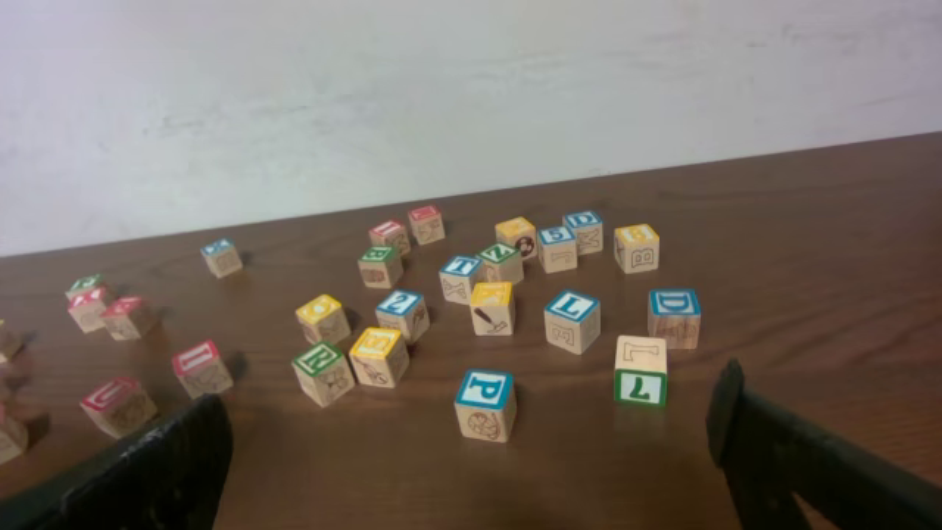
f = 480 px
The range from the camera to the green-faced cube near x=321, y=367 is 32.9 centimetres.
The fingertips would draw level with the green block near x=639, y=384 after a forward move of 16.2 centimetres.
Seen from the wrist camera, the green-faced cube near x=321, y=367 is offset from the fingertips by 10.1 centimetres to the left.
